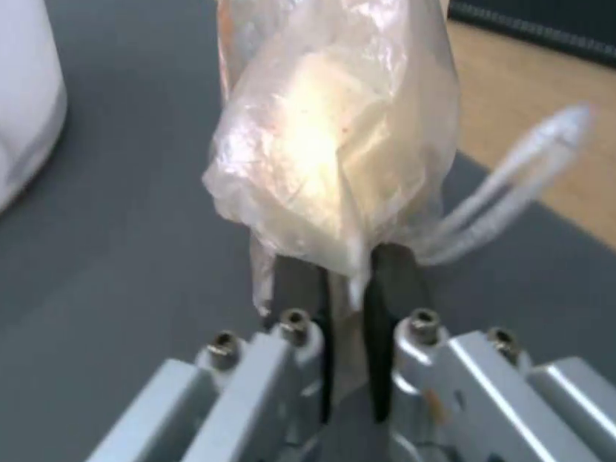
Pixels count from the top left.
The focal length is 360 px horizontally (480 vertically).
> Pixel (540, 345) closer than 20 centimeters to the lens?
yes
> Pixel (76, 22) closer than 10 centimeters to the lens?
no
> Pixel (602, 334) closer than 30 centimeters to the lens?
yes
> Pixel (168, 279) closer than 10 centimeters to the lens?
no
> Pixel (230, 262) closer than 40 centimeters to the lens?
yes
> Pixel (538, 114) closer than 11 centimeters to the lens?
no
